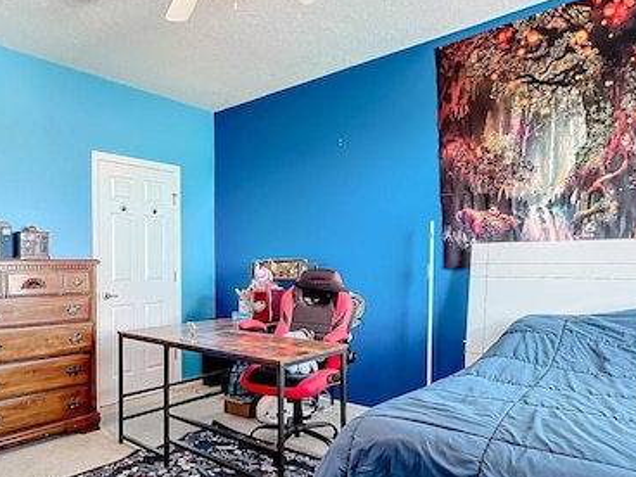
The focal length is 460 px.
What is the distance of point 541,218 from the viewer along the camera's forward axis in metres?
3.01

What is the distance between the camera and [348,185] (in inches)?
151

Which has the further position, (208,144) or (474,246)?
(208,144)

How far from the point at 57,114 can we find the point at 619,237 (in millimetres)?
3856

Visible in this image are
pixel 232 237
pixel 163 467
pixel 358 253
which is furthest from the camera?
pixel 232 237

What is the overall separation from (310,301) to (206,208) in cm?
193

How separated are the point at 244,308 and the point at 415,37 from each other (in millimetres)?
2492

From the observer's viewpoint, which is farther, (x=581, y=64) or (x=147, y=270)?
(x=147, y=270)

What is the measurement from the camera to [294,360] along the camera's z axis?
6.70ft

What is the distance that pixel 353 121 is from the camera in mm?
3828

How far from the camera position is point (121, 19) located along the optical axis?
2899 millimetres

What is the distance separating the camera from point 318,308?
126 inches

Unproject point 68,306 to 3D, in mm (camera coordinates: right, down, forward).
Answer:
(-1735, 475, 2999)

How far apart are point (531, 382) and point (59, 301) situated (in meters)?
2.80

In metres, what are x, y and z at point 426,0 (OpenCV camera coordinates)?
(0.61, -1.40, 2.93)

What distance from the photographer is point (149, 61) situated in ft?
11.5

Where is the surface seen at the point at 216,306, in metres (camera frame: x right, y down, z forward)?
(-1.08, 0.73, 4.73)

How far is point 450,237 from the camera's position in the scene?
331cm

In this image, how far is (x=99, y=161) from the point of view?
3.70 metres

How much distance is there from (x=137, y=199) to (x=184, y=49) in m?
1.37

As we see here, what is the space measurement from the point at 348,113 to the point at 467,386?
2.66 m

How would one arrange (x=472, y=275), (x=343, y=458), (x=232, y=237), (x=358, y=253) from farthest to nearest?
1. (x=232, y=237)
2. (x=358, y=253)
3. (x=472, y=275)
4. (x=343, y=458)
